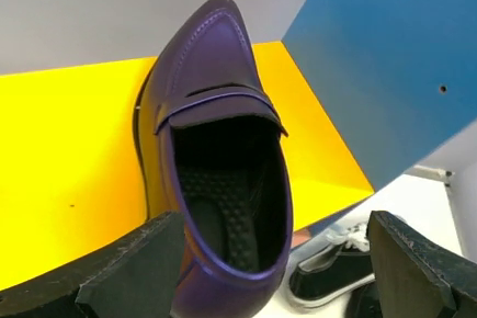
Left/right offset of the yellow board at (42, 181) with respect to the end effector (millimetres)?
168 mm left
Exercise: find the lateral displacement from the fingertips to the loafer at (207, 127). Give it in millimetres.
52 mm left
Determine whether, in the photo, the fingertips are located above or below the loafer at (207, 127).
below
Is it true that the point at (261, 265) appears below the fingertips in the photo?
yes
